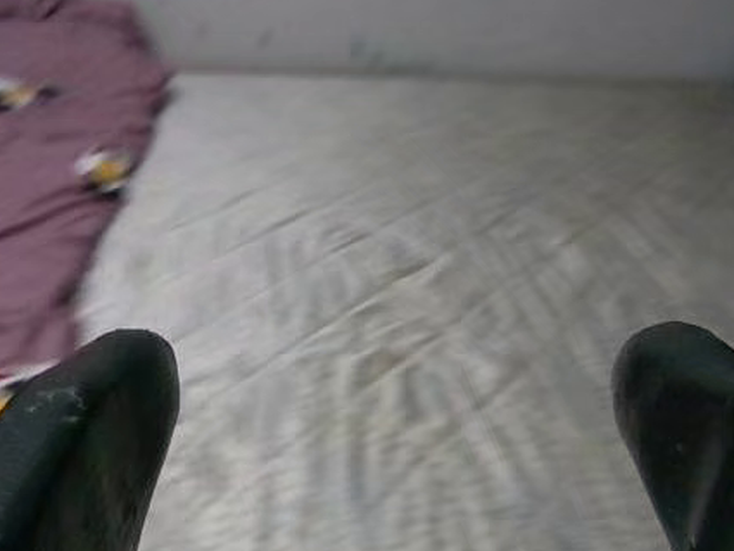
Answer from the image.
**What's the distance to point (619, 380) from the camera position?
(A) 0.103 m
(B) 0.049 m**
A

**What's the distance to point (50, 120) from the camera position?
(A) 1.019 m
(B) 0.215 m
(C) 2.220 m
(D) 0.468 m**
A

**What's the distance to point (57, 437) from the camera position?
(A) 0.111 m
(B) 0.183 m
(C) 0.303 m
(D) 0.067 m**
D

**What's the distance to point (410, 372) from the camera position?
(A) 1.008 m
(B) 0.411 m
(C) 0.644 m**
C

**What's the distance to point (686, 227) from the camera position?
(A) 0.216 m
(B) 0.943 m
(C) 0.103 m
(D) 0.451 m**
B

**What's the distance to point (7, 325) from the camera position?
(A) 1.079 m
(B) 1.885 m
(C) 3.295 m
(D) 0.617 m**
D

